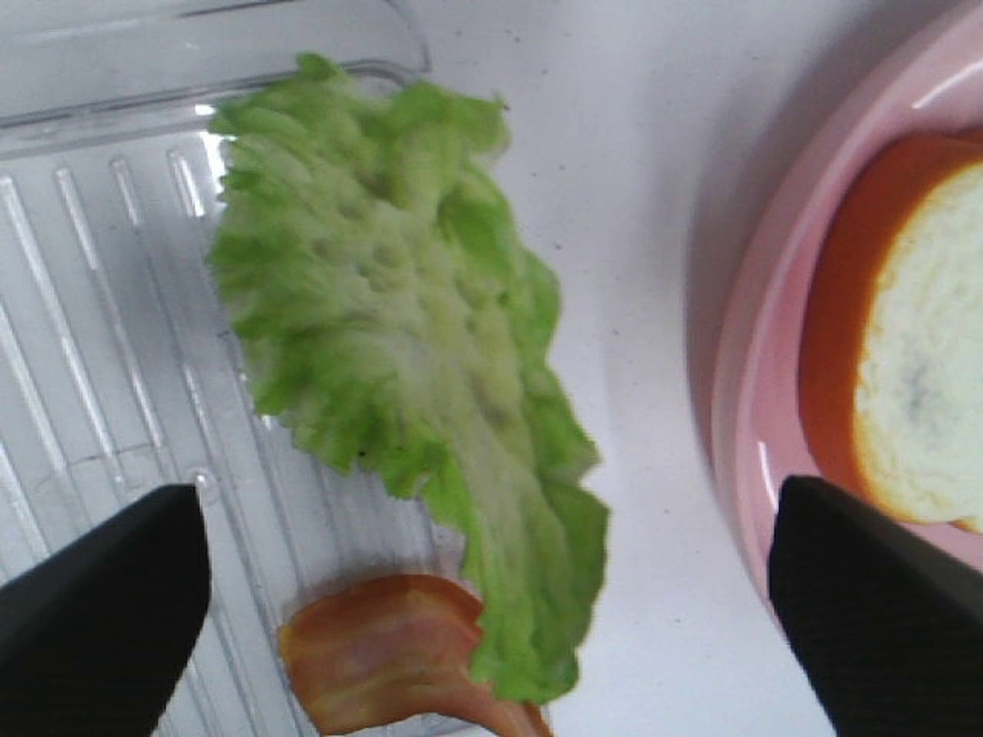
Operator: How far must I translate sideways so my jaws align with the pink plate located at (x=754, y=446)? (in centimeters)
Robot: right by 6.7 cm
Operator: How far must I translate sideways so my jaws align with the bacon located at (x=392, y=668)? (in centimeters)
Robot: left by 2.4 cm
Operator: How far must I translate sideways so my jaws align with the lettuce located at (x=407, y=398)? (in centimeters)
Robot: left by 1.7 cm
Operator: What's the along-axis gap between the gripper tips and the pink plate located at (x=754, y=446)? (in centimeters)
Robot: 6.5 cm
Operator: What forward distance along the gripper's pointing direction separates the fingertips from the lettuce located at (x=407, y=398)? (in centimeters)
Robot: 4.6 cm
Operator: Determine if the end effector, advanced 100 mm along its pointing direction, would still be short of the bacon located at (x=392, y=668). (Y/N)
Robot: N
